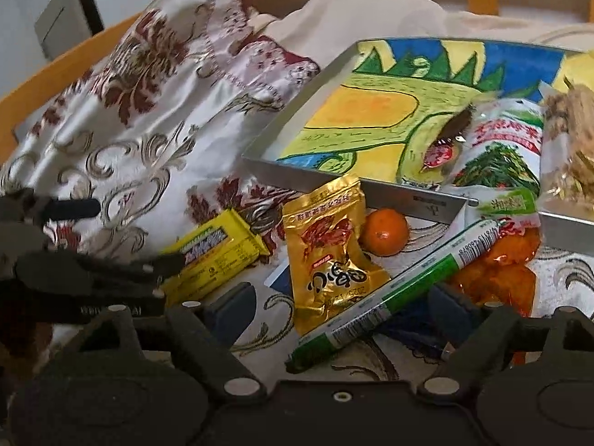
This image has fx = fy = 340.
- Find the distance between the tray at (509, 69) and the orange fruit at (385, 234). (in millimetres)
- They're about 258 millimetres apart.
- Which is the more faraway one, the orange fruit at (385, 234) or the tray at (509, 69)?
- Probably the tray.
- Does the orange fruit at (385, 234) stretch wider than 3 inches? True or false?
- false
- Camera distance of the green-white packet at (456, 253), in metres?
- 0.178 metres.
